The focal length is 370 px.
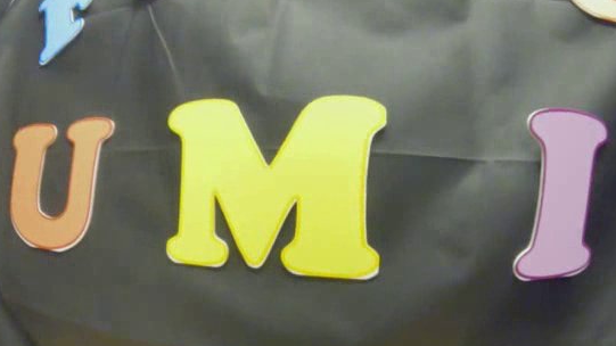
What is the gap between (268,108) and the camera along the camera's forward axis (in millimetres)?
583

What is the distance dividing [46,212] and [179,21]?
1.653ft

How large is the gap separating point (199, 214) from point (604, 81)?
0.800 m

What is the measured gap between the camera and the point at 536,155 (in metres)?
0.498

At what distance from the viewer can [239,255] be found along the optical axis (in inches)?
21.64

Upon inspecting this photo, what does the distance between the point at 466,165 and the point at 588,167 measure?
0.723 ft

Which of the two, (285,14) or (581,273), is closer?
(581,273)

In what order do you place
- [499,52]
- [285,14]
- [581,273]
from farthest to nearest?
1. [285,14]
2. [499,52]
3. [581,273]

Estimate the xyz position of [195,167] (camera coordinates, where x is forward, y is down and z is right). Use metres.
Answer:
(0.579, -0.014, -0.184)

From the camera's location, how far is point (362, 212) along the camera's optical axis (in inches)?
20.91

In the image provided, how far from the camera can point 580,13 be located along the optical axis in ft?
1.826

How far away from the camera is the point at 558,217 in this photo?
47.2cm

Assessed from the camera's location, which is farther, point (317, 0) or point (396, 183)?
point (317, 0)

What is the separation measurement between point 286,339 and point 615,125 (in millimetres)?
734

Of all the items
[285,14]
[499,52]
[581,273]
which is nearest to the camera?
[581,273]

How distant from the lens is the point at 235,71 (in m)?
0.607

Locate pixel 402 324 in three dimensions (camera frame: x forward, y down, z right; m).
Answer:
(0.503, 0.263, 0.146)

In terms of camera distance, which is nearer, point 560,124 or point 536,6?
point 560,124

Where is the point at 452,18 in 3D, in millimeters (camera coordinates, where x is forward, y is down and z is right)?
(596, -343, 261)

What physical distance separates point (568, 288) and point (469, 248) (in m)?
0.212

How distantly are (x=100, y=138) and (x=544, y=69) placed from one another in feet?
2.743

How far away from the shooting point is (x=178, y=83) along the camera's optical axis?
61.8 centimetres

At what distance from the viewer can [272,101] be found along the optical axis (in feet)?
1.919
